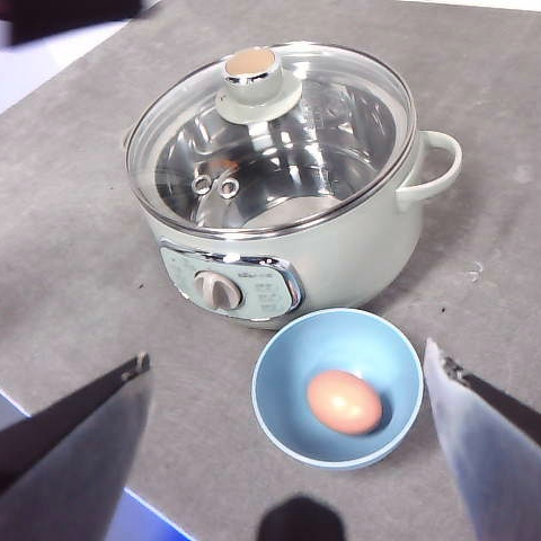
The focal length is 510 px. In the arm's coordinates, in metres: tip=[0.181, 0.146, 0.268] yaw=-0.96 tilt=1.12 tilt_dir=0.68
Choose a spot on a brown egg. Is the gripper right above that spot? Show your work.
Brown egg: at (345, 402)
Where the gripper would land: below the image
Error right in the image ≈ 0.007 m
Error up in the image ≈ 0.105 m
Image right, in the arm's axes = (cos(yaw), sin(yaw)) = (cos(-0.96), sin(-0.96)) = (0.574, -0.819)
Image up, in the arm's axes = (-sin(yaw), cos(yaw)) = (0.819, 0.574)
Move = error right × image right + error up × image up = 0.007 × (0.574, -0.819) + 0.105 × (0.819, 0.574) = (0.090, 0.055) m
Target = tip + move = (0.181, 0.146) + (0.090, 0.055) = (0.271, 0.201) m
Distance to move = √(0.090² + 0.055²) = 0.105 m
Lined up (within 0.02 m)? 0.105 ≥ 0.02, so no
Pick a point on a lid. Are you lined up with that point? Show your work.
Lid: at (280, 135)
Where the gripper would land: below the image
Error right in the image ≈ -0.036 m
Error up in the image ≈ 0.364 m
Image right, in the arm's axes = (cos(yaw), sin(yaw)) = (cos(-0.96), sin(-0.96)) = (0.574, -0.819)
Image up, in the arm's axes = (-sin(yaw), cos(yaw)) = (0.819, 0.574)
Move = error right × image right + error up × image up = -0.036 × (0.574, -0.819) + 0.364 × (0.819, 0.574) = (0.277, 0.238) m
Target = tip + move = (0.181, 0.146) + (0.277, 0.238) = (0.458, 0.384) m
Distance to move = √(0.277² + 0.238²) = 0.365 m
Lined up (within 0.02 m)? 0.365 ≥ 0.02, so no
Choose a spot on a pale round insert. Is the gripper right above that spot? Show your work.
Pale round insert: at (253, 61)
Where the gripper would land: below the image
Error right in the image ≈ -0.037 m
Error up in the image ≈ 0.293 m
Image right, in the arm's axes = (cos(yaw), sin(yaw)) = (cos(-0.96), sin(-0.96)) = (0.574, -0.819)
Image up, in the arm's axes = (-sin(yaw), cos(yaw)) = (0.819, 0.574)
Move = error right × image right + error up × image up = -0.037 × (0.574, -0.819) + 0.293 × (0.819, 0.574) = (0.219, 0.198) m
Target = tip + move = (0.181, 0.146) + (0.219, 0.198) = (0.400, 0.344) m
Distance to move = √(0.219² + 0.198²) = 0.295 m
Lined up (within 0.02 m)? 0.295 ≥ 0.02, so no
